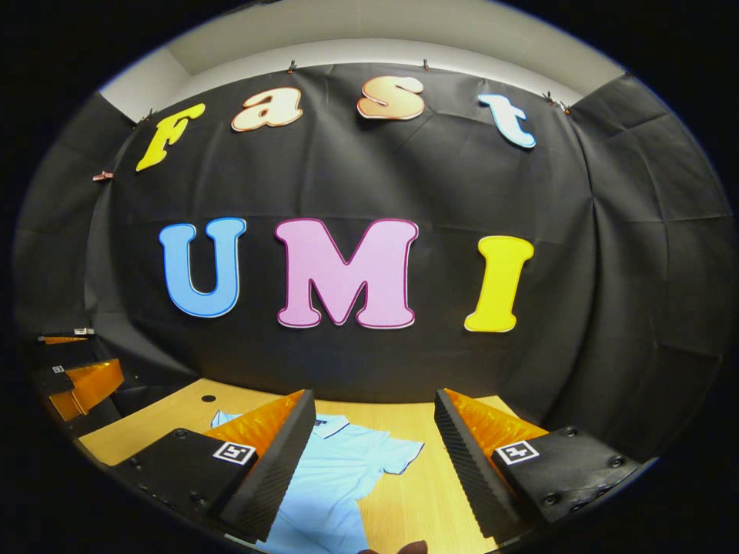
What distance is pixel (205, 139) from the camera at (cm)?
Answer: About 59.2 centimeters.
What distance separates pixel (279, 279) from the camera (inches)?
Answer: It's about 24.0 inches away.
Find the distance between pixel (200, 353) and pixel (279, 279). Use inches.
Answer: My estimate is 17.1 inches.
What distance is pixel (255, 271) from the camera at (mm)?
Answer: I'd say 607 millimeters.
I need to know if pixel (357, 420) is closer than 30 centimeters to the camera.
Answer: No.
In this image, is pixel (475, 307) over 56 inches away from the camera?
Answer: No.
